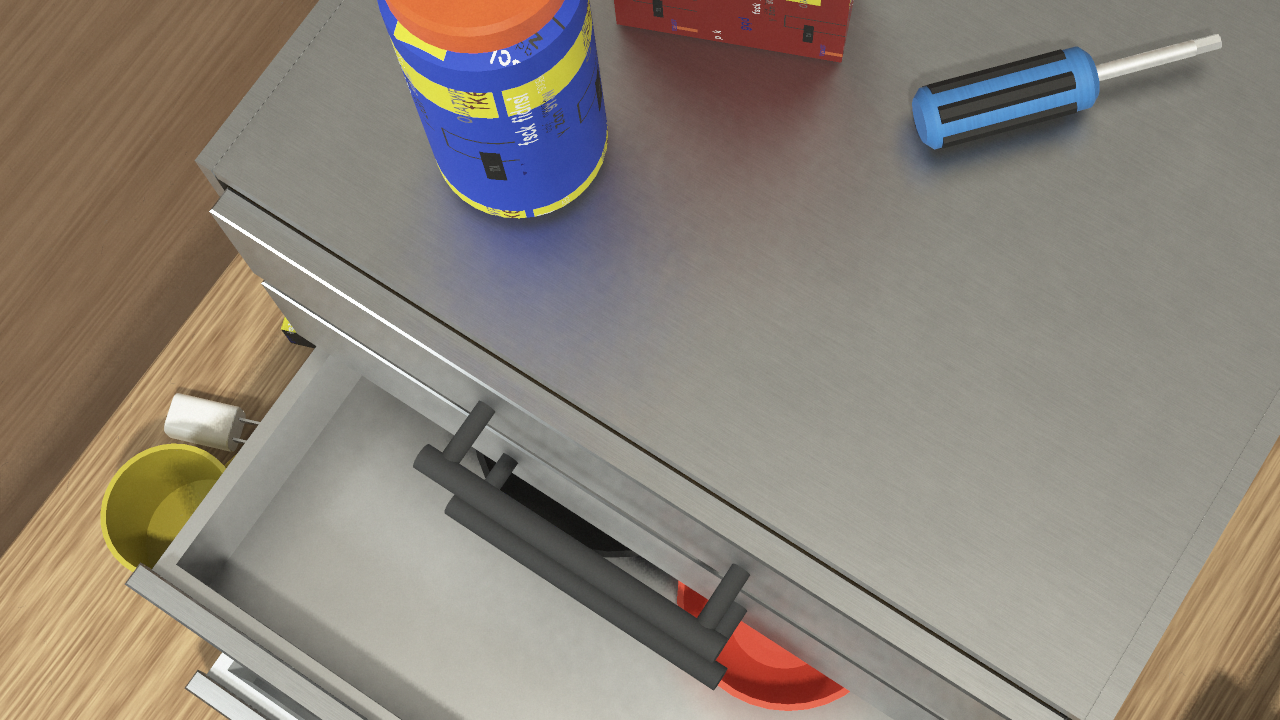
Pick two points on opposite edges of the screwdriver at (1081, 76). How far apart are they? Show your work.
True span ≈ 11.8 cm
Opposite edges: (915, 121), (1221, 40)
Span in pixels = sqrt((1221 - 915)^2 + (121 - 40)^2) = 317 px
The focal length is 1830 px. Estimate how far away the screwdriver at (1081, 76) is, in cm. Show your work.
Depth = focal length * true span / span in pixels = 1830 * 11.8 / 317 = 68.1 cm
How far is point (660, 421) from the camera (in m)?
0.658
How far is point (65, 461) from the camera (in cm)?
191.0
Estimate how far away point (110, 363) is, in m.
1.940
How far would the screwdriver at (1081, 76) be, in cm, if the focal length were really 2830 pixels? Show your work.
Depth = focal length * true span / span in pixels = 2830 * 11.8 / 317 = 105.3 cm
